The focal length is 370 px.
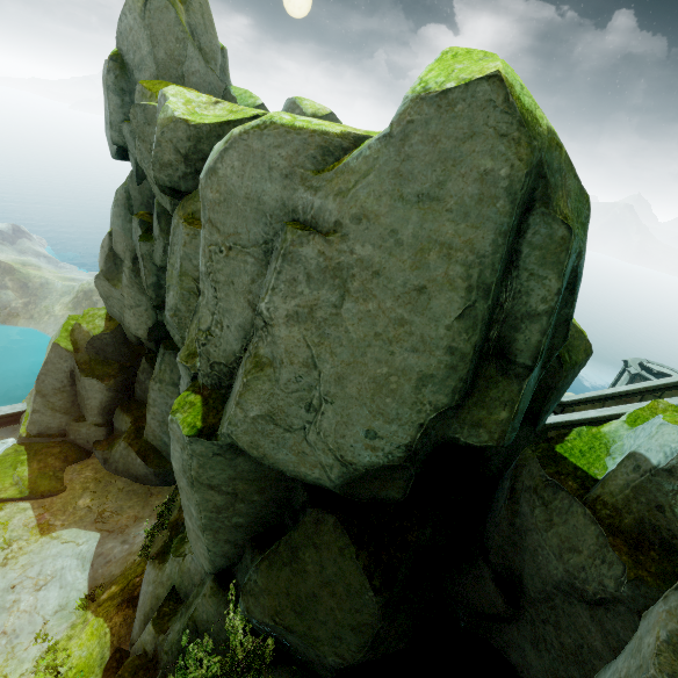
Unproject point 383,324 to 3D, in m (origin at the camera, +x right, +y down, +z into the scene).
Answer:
(0.51, -0.17, 4.28)

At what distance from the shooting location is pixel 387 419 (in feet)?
14.9

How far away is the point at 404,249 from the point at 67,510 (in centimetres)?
1913

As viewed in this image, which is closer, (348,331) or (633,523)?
(348,331)

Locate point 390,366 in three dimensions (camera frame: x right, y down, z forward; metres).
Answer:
(0.61, 0.32, 4.38)

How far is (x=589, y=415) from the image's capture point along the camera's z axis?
13.2 m

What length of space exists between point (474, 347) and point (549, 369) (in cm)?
464

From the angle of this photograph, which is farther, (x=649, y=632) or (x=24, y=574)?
(x=24, y=574)

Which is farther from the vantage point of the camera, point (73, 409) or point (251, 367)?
point (73, 409)

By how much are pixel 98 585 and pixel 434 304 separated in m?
16.6

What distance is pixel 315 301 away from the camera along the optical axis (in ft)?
14.5

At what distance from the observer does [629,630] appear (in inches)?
173

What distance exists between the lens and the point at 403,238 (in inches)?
158

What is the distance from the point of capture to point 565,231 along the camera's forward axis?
410 cm

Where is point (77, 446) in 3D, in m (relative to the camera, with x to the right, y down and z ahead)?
(-13.50, 5.54, 18.89)

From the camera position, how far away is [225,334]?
557 cm

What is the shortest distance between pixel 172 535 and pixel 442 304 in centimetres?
1204

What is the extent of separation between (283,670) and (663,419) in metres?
7.06

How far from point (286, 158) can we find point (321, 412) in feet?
10.3

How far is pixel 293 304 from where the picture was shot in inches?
178

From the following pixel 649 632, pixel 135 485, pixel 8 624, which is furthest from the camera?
pixel 135 485

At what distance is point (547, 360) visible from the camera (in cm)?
539

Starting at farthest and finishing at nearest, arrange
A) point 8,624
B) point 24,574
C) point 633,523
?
point 24,574
point 8,624
point 633,523
